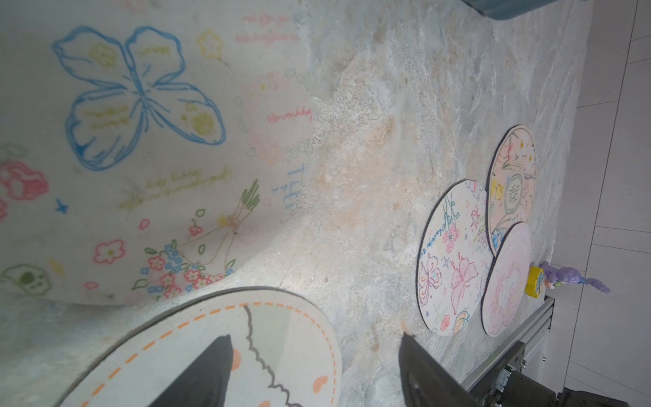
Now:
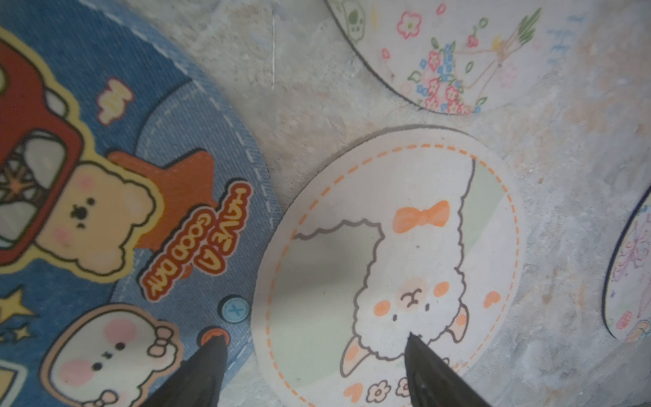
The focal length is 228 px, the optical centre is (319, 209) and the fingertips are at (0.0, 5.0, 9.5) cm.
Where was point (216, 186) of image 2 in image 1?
out of view
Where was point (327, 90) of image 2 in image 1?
[28, 342]
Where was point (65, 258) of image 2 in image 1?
out of view
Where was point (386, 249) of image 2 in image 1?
out of view
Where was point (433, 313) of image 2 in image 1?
out of view
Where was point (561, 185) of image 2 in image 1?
[347, 272]
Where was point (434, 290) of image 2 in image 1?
out of view
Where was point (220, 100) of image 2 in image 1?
out of view
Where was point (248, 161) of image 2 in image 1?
out of view
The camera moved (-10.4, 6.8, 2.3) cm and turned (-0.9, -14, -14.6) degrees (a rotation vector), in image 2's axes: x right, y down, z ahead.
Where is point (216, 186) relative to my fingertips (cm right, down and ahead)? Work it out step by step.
In image 1: out of view, so can't triangulate
Depth ≈ 9.2 cm
Right of the camera = (x - centre x) × depth / focal length = (216 - 319) × 9.2 / 228 = -4.2 cm
Down from the camera = (y - centre y) × depth / focal length = (186 - 209) × 9.2 / 228 = -0.9 cm
From the fingertips = (right, down, depth) - fingertips = (-4.2, -0.9, 9.2) - (0.0, 5.0, 9.5) = (-4.2, -5.9, -0.3) cm
Between the fingers? no
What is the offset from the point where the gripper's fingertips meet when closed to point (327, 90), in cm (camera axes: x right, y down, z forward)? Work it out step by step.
In image 1: (28, 342)
Lens distortion: small
Without the rotation = (28, 342) rotated by (0.9, 14, 14.6) degrees = (126, 254)
Shift in x = 126 - 327 = -201 px
Pixels from centre = 126 - 319 = -193 px
Depth = (focal length × move right - pixels from centre × move ahead) / shift = (228 × (-10.4) - (-193) × 2.3) / (-201) = (-2371.2 - (-443.9)) / (-201) = -1927.3 / (-201) = 9.6 cm
Right of the camera ≈ 0.3 cm
Down from the camera ≈ -4.7 cm
From the fingertips = (right, down, depth) - fingertips = (0.3, -4.7, 9.6) - (0.0, 5.0, 9.5) = (0.3, -9.7, 0.1) cm
Between the fingers? no
